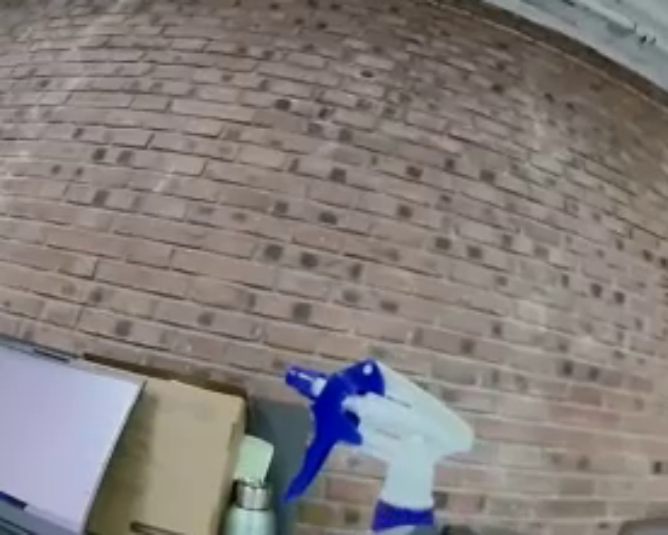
### What's the distance from my viewpoint to the spray bottle at x=378, y=429?
Roughly 6.6 in.

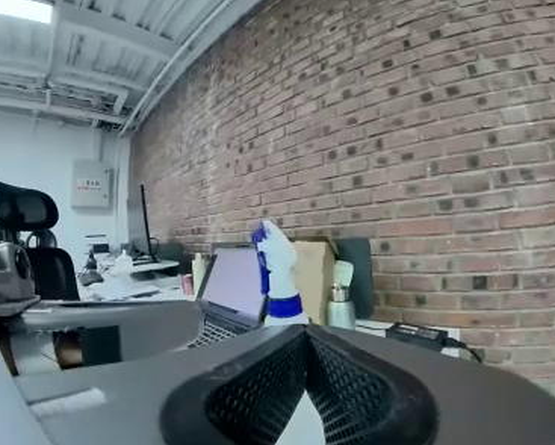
### What's the distance from my viewpoint to the surface at x=135, y=292?
Roughly 41.4 in.

